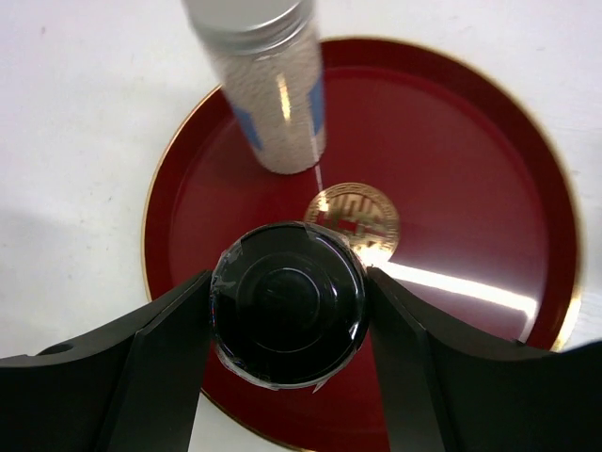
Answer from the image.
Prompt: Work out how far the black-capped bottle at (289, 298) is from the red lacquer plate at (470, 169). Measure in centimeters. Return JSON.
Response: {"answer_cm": 22}

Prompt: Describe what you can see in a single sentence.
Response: My gripper's two black fingers are closed around a round, black-topped container above a dark red, gold-rimmed round tray with a gold emblem in the middle, and a clear container with pale contents and a silvery lid stands on the tray, all against a white surface.

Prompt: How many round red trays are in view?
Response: Just one

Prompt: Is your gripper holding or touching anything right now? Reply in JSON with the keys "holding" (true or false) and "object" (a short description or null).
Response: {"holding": true, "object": "round container with a shiny black top"}

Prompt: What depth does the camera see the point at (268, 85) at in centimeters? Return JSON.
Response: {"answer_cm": 18}

